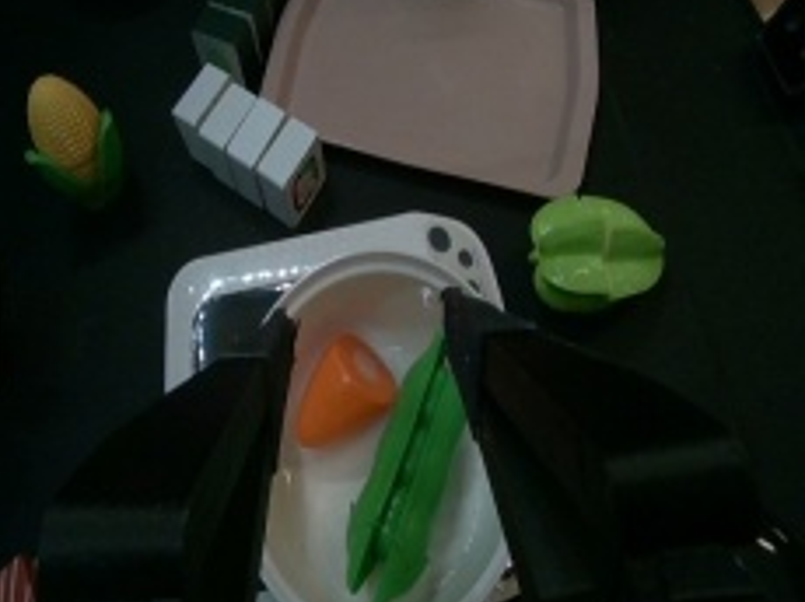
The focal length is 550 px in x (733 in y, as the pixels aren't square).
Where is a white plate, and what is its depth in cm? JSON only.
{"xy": [393, 302], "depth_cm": 25.7}
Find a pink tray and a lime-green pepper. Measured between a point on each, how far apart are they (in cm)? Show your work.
Pink tray: pixel (477, 71), depth ≈ 37.3 cm
Lime-green pepper: pixel (393, 519), depth ≈ 22.0 cm
Offset across the image ≈ 18.3 cm
Depth offset = 37.3 - 22.0 = 15.3 cm
Straight-line distance = √(offset across the image² + depth offset²) = √(18.3² + 15.3²) = 23.9 cm
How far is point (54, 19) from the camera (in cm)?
42.5
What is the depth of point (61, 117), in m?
0.306
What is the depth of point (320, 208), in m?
0.344
